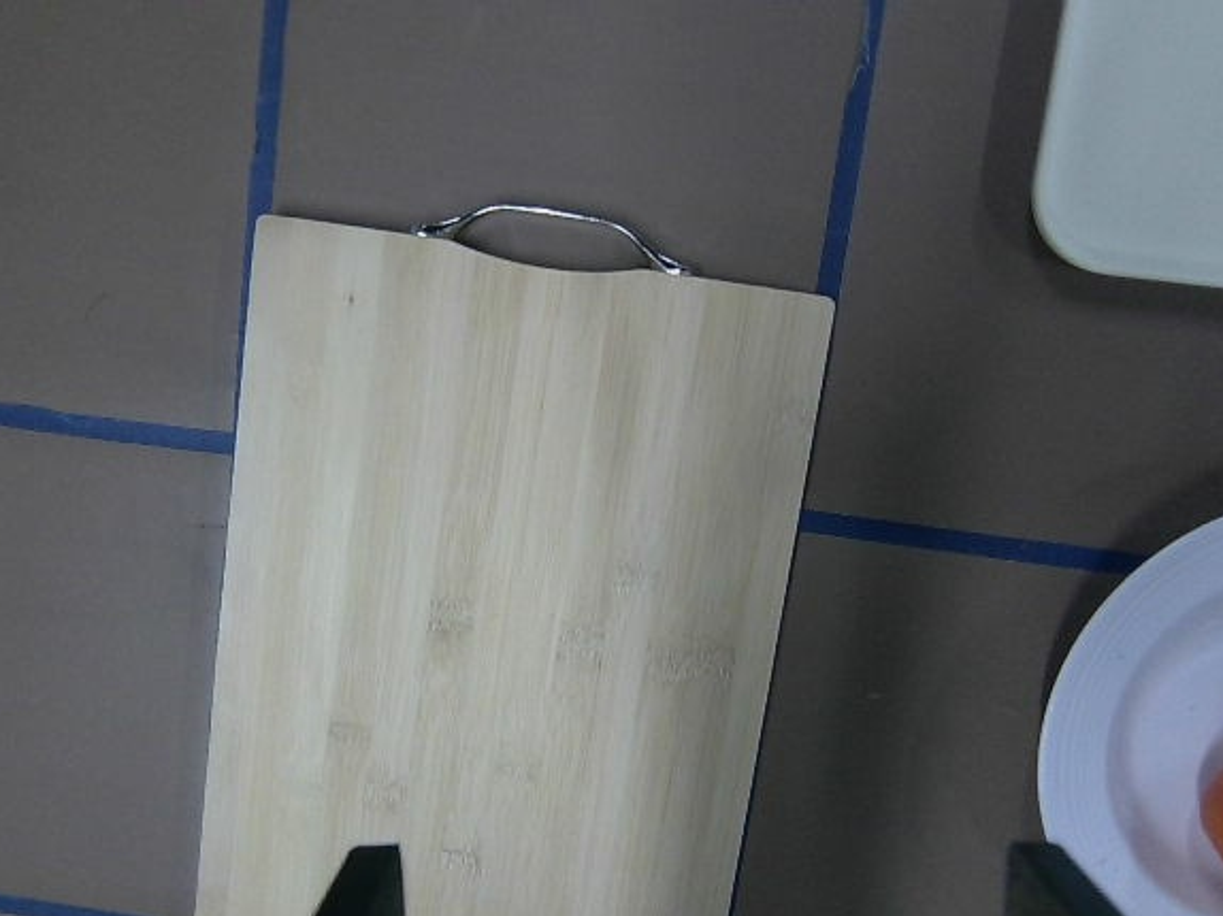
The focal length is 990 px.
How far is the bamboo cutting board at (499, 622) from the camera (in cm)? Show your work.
Actual size ≈ 23.9 cm
Edge pixels: (224, 581), (769, 663)
Apparent size = sqrt((769 - 224)^2 + (663 - 581)^2) = 551 px
Distance = focal length * actual size / apparent size = 990 * 23.9 / 551 = 42.9 cm
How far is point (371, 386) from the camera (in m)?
0.411
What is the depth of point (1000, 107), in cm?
39.6
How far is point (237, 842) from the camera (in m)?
0.446
